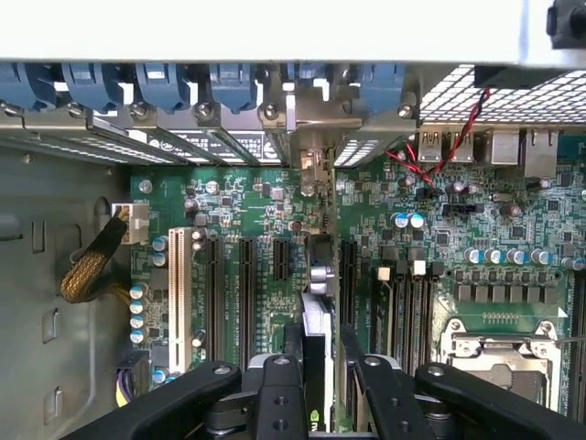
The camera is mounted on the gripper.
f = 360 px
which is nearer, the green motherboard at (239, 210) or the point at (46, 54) The point at (46, 54).
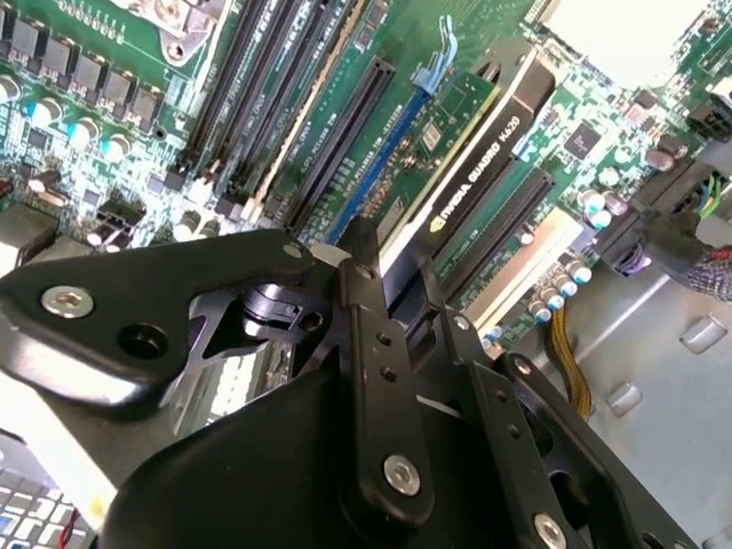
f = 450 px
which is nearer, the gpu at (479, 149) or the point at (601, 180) The gpu at (479, 149).
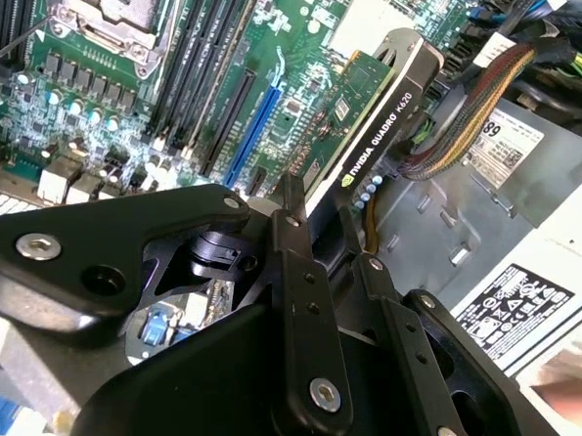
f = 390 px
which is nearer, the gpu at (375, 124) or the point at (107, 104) The gpu at (375, 124).
